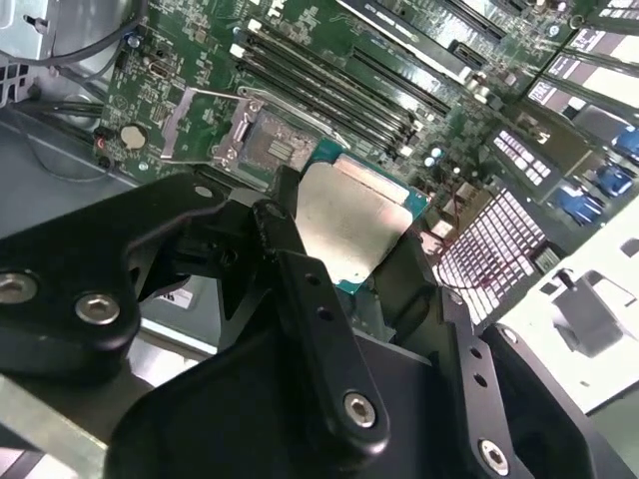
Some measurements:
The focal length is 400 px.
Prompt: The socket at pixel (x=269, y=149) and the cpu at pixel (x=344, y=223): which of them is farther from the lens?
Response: The socket.

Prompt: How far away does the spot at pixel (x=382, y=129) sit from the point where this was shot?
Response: Roughly 32.4 centimeters.

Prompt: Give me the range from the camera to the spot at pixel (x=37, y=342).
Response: Roughly 5.5 centimeters.

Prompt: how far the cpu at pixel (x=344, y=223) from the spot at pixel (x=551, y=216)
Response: Roughly 17.1 centimeters.

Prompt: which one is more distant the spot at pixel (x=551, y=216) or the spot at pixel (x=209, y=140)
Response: The spot at pixel (x=209, y=140).

